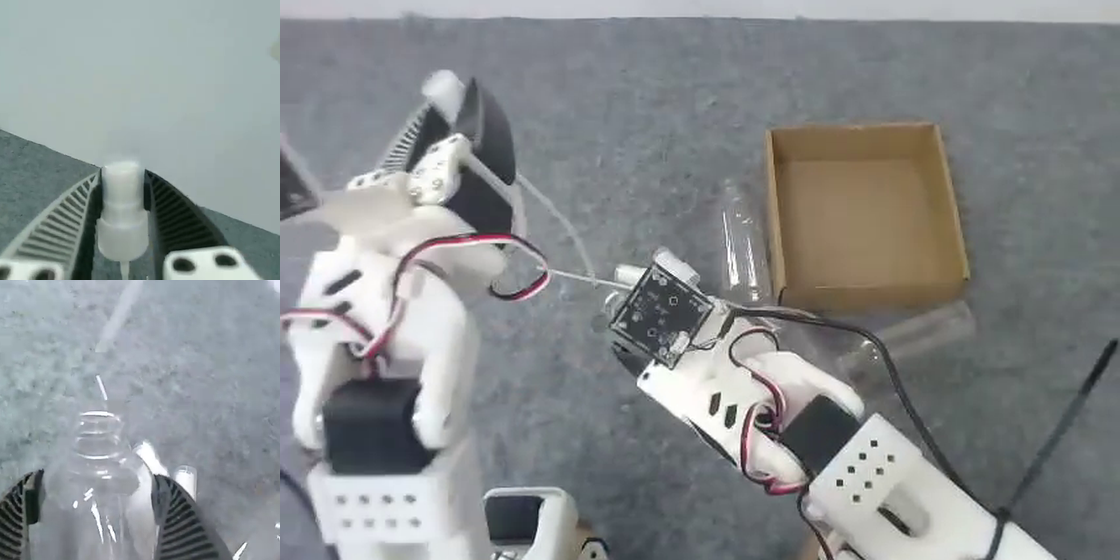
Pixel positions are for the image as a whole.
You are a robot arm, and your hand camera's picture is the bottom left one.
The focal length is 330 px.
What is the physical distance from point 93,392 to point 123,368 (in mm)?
38

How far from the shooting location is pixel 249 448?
286 mm

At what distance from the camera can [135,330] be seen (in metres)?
0.318

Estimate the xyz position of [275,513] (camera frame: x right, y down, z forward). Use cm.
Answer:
(10.4, 7.2, 26.6)

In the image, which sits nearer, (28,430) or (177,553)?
(177,553)

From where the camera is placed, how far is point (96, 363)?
28.7cm

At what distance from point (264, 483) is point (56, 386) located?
0.182 m

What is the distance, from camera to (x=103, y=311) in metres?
0.320

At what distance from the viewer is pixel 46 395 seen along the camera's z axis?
259mm

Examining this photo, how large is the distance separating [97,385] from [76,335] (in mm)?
56

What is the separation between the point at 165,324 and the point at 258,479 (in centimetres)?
16.6

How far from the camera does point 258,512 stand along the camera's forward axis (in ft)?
0.859

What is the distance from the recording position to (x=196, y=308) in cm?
35.6

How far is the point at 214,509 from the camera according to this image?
251 mm

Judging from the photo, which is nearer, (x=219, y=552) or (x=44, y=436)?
(x=219, y=552)

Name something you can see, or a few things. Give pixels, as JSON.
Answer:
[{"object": "clear bottle", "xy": [96, 469]}]

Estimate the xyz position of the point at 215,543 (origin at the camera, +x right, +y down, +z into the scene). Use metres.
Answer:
(0.021, 0.034, 0.093)
